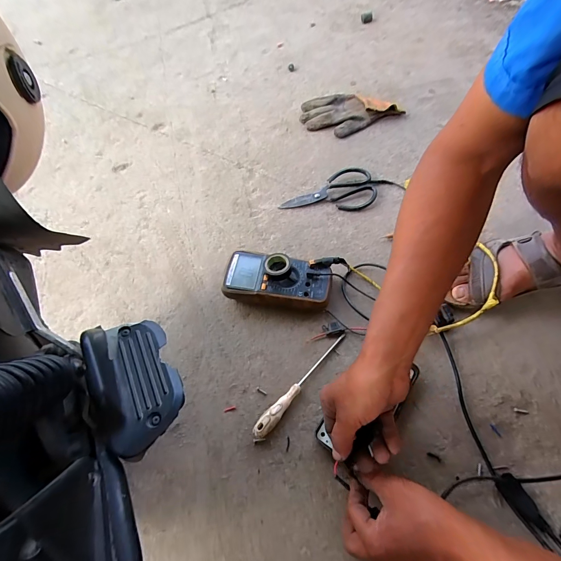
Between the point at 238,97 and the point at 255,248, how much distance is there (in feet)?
1.785

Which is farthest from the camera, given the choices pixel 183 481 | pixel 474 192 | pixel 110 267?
pixel 110 267

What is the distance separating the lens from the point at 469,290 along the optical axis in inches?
20.82

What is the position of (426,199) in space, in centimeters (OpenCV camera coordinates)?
(15.9, -8.8, 35.0)

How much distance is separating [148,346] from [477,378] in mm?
474

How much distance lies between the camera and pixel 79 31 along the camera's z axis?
3.689 feet

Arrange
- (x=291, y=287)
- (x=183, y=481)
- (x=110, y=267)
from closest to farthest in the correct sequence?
(x=183, y=481)
(x=291, y=287)
(x=110, y=267)

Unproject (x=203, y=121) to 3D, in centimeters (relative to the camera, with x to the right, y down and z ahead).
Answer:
(-21.2, -43.8, 89.6)

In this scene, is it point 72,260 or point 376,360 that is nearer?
point 376,360

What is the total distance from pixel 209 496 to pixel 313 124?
81.9 cm

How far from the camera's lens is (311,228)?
683 mm

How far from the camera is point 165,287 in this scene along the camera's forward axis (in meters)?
0.641

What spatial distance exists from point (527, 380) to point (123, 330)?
0.570 m

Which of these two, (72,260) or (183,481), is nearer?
(183,481)

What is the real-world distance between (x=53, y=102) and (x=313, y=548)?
4.084ft

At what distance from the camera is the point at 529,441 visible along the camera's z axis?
1.440 ft

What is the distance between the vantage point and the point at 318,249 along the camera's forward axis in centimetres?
65.0

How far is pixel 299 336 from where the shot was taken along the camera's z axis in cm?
55.6

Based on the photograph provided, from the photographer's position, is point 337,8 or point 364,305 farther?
point 337,8

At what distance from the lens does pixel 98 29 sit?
1.133 meters

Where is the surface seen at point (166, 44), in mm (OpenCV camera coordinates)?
(-379, -782, 1079)

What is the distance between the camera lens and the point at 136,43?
1099 mm

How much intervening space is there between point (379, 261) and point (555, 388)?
325 mm
